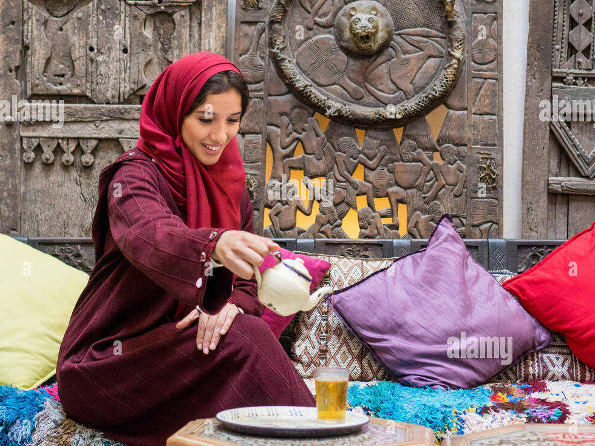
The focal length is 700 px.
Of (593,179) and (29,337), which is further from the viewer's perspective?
(593,179)

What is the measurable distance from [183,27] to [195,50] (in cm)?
12

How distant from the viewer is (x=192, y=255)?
147cm

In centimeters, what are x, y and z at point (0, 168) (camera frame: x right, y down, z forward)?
(-132, -24, 310)

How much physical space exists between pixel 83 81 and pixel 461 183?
5.58 ft

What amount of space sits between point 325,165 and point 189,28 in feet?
2.75

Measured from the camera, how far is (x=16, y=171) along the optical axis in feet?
10.2

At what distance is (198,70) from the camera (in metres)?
1.82

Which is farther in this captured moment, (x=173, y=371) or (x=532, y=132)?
(x=532, y=132)

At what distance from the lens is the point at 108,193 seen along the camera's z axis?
1.77 m

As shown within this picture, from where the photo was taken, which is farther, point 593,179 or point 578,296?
point 593,179

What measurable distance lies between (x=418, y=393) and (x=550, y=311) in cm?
59

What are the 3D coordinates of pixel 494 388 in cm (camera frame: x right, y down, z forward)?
(64, 54, 226)

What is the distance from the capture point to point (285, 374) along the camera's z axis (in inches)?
64.2

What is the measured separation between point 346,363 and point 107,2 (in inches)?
74.1

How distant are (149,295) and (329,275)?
95 cm

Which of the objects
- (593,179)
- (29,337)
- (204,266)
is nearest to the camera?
(204,266)

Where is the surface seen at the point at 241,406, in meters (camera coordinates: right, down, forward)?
(-0.13, 0.42, 1.60)

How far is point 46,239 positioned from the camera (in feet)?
9.33

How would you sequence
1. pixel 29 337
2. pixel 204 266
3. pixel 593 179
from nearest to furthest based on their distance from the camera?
pixel 204 266 < pixel 29 337 < pixel 593 179

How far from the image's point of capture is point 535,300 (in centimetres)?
241

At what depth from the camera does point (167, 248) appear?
4.96 ft

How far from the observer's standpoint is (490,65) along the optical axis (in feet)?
9.62
